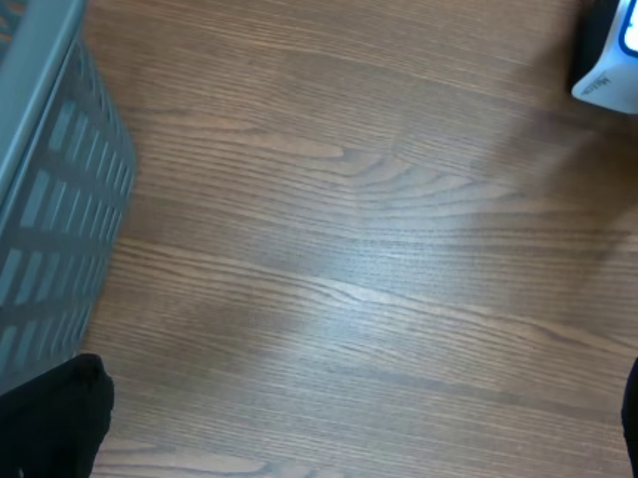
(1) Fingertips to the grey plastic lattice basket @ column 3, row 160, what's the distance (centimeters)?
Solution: roughly 14.1 centimeters
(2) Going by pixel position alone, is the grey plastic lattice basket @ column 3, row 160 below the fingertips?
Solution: no
